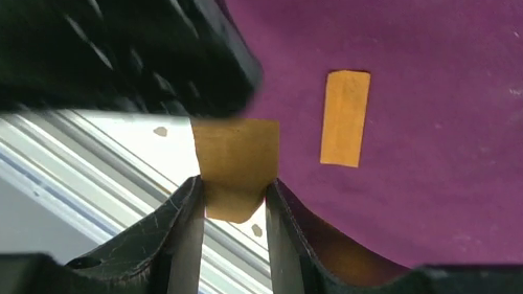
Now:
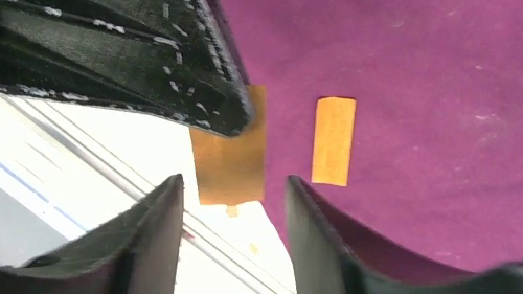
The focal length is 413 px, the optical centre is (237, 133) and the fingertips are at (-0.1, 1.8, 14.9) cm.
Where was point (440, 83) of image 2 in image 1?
[470, 53]
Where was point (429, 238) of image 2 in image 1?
[448, 221]
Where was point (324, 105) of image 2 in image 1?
[335, 79]
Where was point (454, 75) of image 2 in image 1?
[487, 44]
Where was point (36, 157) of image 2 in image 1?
[22, 137]
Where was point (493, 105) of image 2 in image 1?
out of view
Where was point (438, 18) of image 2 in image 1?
out of view
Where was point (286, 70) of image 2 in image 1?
[293, 41]
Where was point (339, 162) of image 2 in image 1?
[350, 141]
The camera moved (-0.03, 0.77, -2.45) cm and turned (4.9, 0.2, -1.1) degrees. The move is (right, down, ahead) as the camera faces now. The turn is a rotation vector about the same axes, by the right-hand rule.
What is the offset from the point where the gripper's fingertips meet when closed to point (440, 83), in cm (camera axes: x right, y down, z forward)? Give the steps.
In image 1: (470, 53)
Lens distortion: small
Without the rotation = (470, 53) rotated by (-4.9, -0.2, 1.1) degrees = (466, 94)
Parallax in x = 466 − 440 = 26 px
Pixels from centre = 466 − 237 = 229 px
Depth = (focal length × move right − pixels from centre × move ahead) ÷ parallax = (413 × (-0.03) − 229 × (-2.45)) ÷ 26 = (-12.39 − (-561.05)) ÷ 26 = 548.66 ÷ 26 = 21.1 cm
Right of the camera = (x − centre x) × depth ÷ focal length = (440 − 237) × 21.1 ÷ 413 = 10.4 cm
Down from the camera = (y − centre y) × depth ÷ focal length = (83 − 133) × 21.1 ÷ 413 = -2.6 cm
Offset = (right, down, depth) − fingertips = (10.4, -2.6, 21.1) − (-0.1, 1.8, 14.9) = (10.5, -4.4, 6.2) cm
If I closed now, would that point be between the fingertips? no
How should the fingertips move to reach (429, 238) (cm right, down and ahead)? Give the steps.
In image 1: (448, 221)
Lens distortion: small
Without the rotation = (448, 221) rotated by (-4.9, -0.2, 1.1) degrees = (449, 263)
Parallax in y = 263 − 238 = 25 px
Pixels from centre = 263 − 133 = 130 px
Depth = (focal length × move down − pixels from centre × move ahead) ÷ parallax = (413 × 0.77 − 130 × (-2.45)) ÷ 25 = (318.01 − (-318.5)) ÷ 25 = 636.51 ÷ 25 = 25.5 cm
Right of the camera = (x − centre x) × depth ÷ focal length = (429 − 237) × 25.5 ÷ 413 = 11.9 cm
Down from the camera = (y − centre y) × depth ÷ focal length = (238 − 133) × 25.5 ÷ 413 = 6.5 cm
Offset = (right, down, depth) − fingertips = (11.9, 6.5, 25.5) − (-0.1, 1.8, 14.9) = (12.0, 4.7, 10.6) cm
If I closed now, would that point be between the fingertips? no
